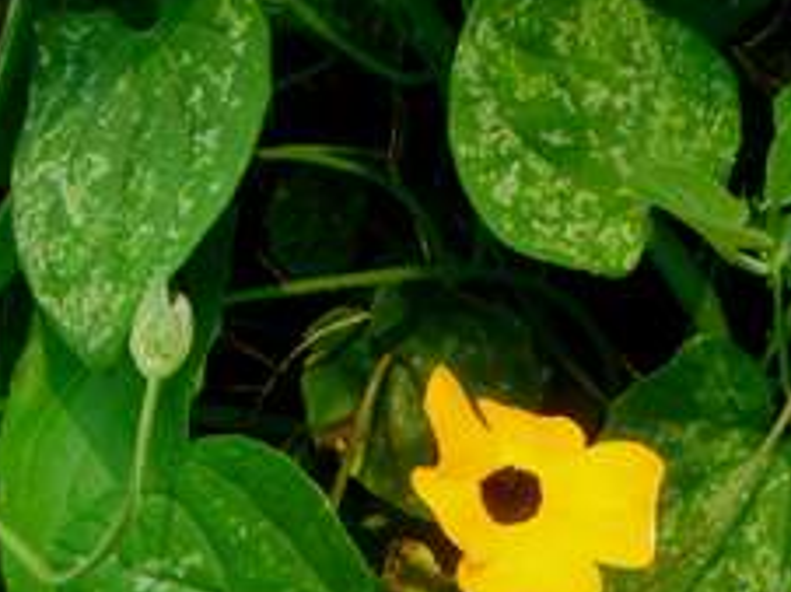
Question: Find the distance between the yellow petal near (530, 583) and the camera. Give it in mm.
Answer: 493 millimetres

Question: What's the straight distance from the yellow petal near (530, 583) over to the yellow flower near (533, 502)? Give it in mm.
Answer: 18 millimetres

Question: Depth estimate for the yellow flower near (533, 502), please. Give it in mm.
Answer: 504 millimetres

